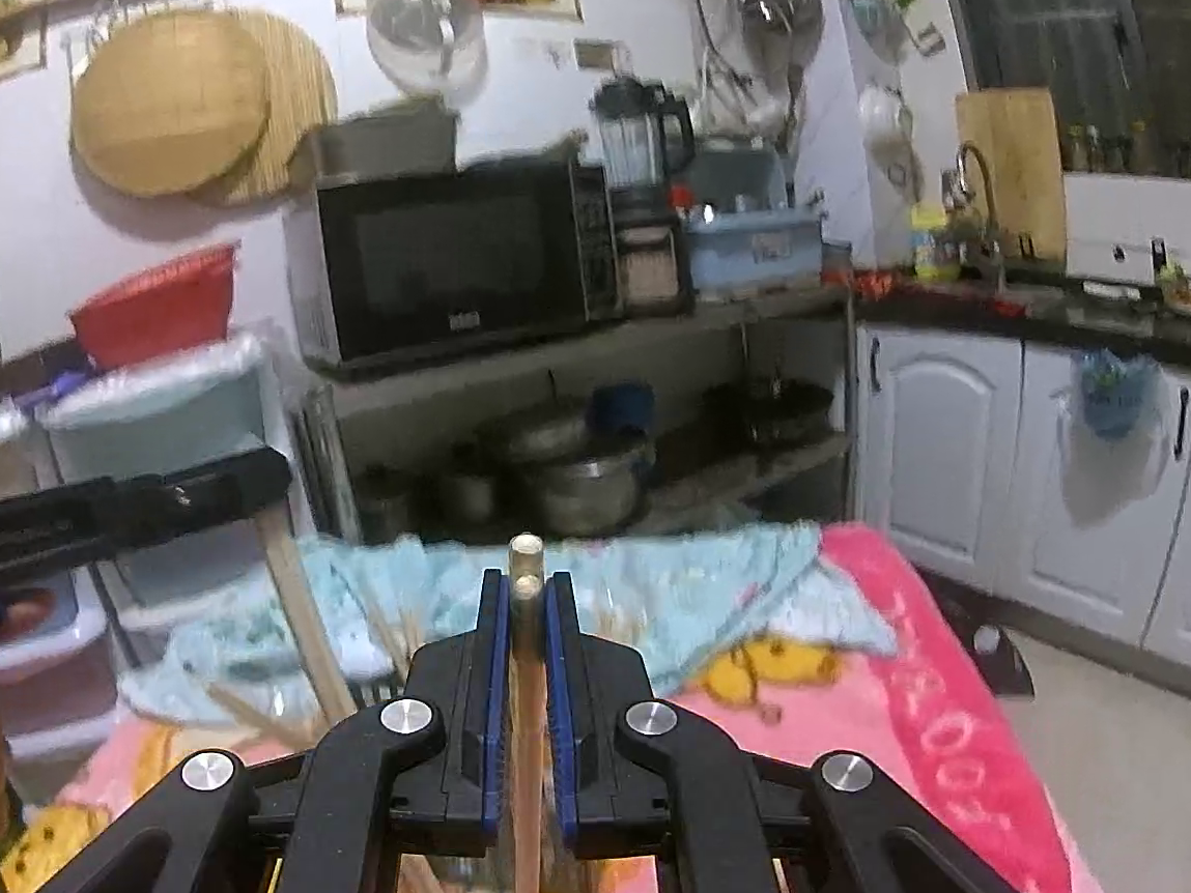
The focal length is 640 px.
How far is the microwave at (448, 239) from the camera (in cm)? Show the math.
Real span ≈ 26.2 cm
Edge pixels: (439, 173), (465, 353)
Span in the image = √((465 - 439)² + (353 - 173)²) = 182 px
Distance from the camera = focal length · real span / span in the image = 640 · 26.2 / 182 = 92.1 cm
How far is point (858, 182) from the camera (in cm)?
145.8
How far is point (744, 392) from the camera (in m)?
1.475
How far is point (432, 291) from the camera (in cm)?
86.8
